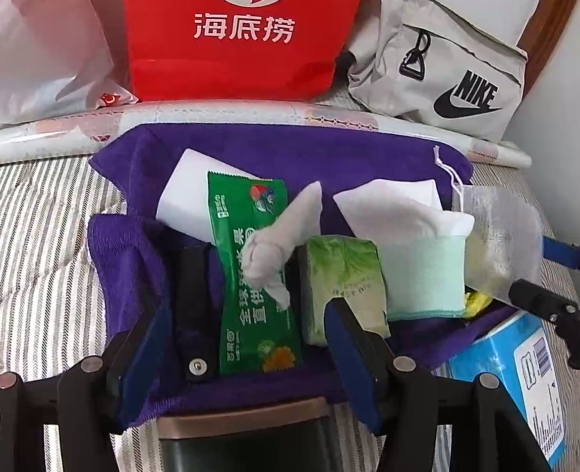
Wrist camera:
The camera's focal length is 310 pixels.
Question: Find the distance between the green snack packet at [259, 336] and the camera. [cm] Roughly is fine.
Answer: It's roughly 18 cm from the lens.

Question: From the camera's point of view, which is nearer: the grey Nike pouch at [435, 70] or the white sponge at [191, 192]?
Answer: Pretty sure it's the white sponge.

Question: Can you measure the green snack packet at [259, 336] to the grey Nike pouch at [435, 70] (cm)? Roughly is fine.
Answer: Roughly 35 cm.

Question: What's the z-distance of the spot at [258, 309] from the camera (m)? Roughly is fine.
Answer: It's 0.18 m away.

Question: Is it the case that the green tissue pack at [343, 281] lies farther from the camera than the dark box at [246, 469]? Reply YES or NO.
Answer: YES

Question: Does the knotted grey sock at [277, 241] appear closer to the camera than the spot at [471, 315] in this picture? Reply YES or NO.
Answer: YES

